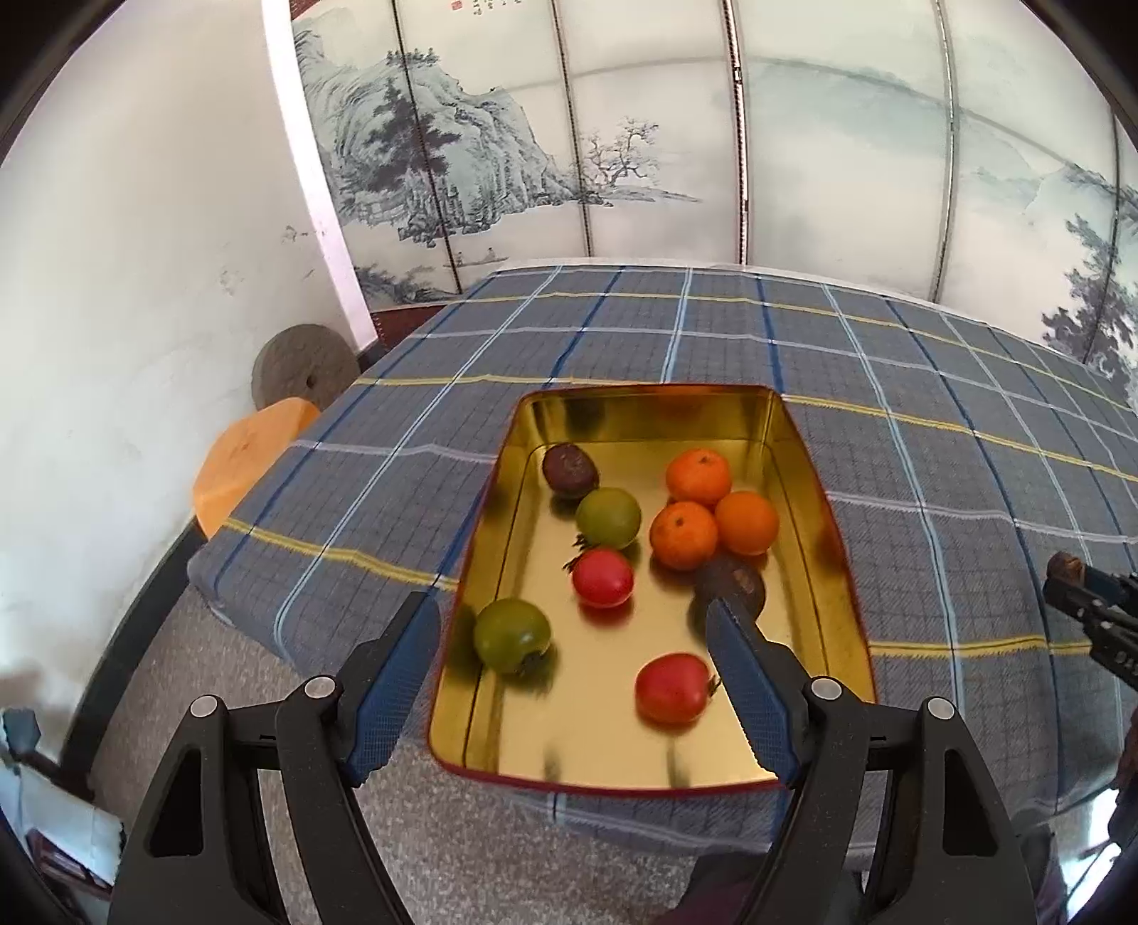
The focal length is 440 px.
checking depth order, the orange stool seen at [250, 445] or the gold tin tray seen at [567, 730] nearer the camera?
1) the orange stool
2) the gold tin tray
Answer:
2) the gold tin tray
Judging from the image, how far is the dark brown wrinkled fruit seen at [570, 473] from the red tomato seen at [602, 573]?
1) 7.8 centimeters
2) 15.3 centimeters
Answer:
1) 7.8 centimeters
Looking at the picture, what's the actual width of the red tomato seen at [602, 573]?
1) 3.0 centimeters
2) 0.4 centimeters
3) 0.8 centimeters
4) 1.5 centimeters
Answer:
1) 3.0 centimeters
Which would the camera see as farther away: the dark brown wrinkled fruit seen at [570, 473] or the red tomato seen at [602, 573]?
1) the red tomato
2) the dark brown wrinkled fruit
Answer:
2) the dark brown wrinkled fruit
